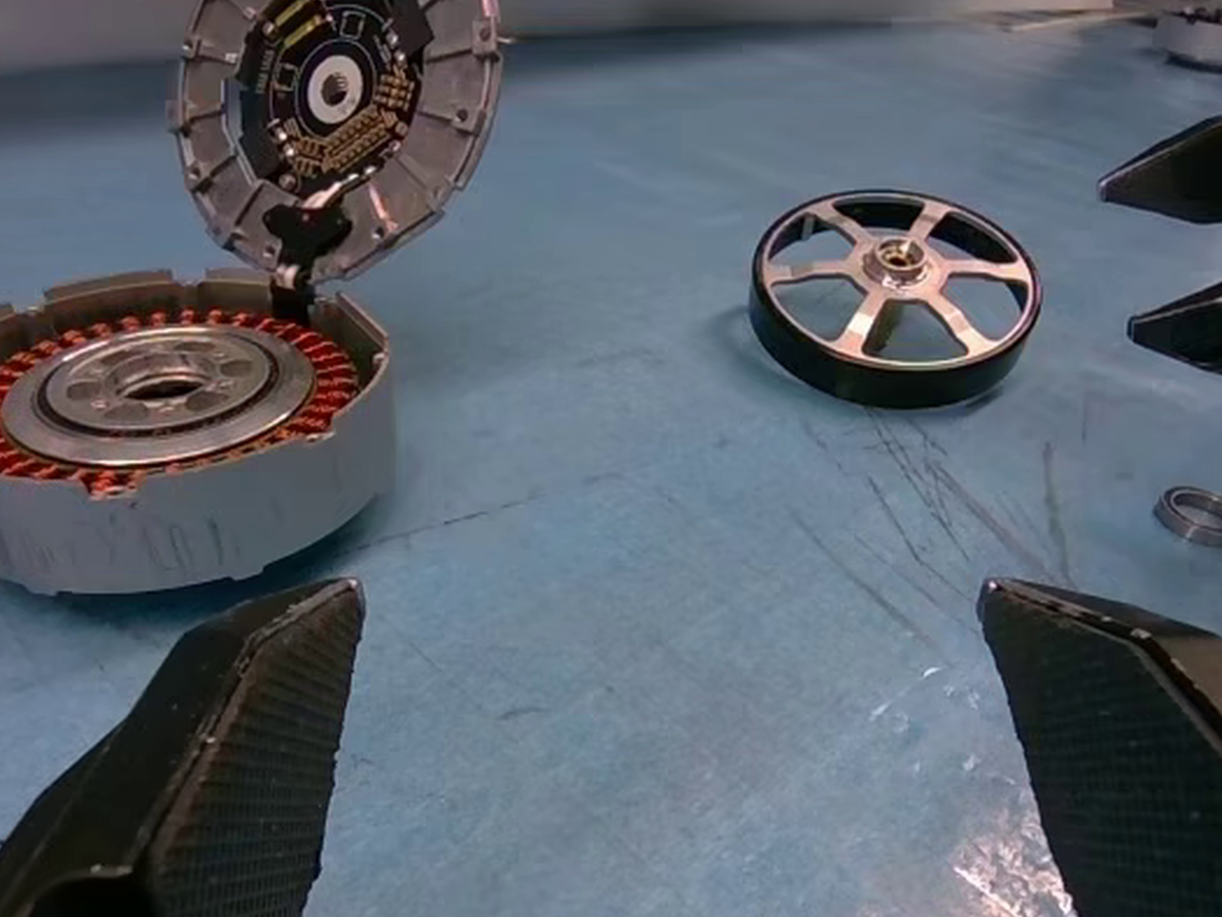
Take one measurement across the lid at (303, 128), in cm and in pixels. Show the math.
Real size: about 7.3 cm
Edges: (173, 128), (487, 128)
Size in pixels = 487 - 173 = 314 px
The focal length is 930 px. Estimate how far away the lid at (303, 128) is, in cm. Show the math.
Depth = focal length * real size / size in pixels = 930 * 7.3 / 314 = 21.6 cm
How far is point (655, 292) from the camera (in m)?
0.312
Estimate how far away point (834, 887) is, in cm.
14.4
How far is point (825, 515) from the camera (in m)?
0.223
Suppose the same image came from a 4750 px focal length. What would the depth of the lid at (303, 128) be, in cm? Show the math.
Depth = focal length * real size / size in pixels = 4750 * 7.3 / 314 = 110.4 cm
